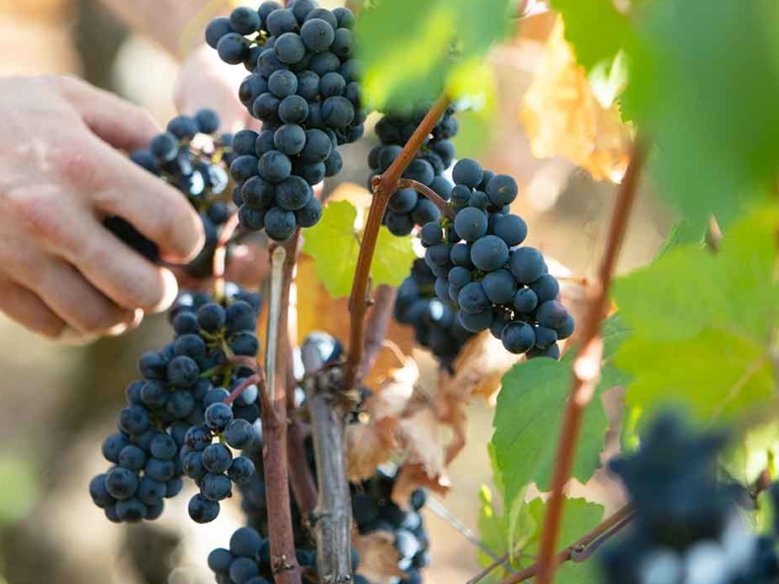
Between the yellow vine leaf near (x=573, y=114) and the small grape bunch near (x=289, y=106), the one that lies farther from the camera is the yellow vine leaf.
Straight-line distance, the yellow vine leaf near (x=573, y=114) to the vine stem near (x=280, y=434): 289 mm.
